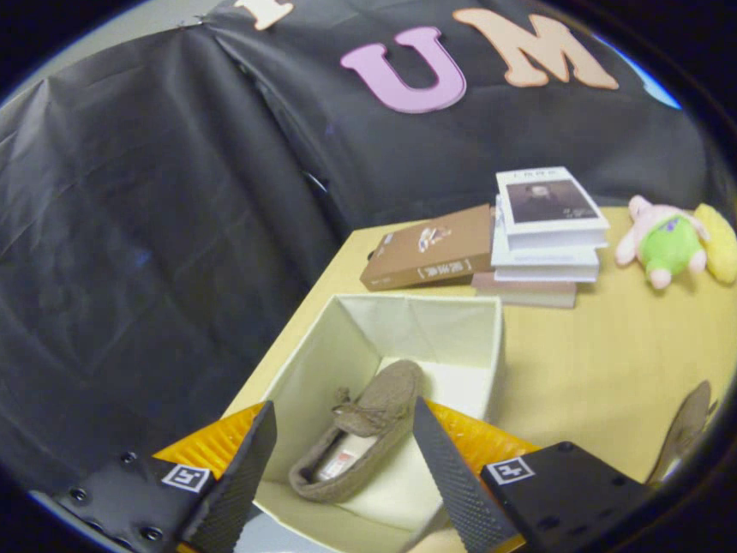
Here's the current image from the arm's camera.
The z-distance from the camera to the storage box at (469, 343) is 28.9 cm.
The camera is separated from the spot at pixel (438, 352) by 33.3 cm.
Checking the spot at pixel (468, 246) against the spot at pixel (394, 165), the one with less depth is the spot at pixel (468, 246).
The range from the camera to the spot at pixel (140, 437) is 39.2 cm.
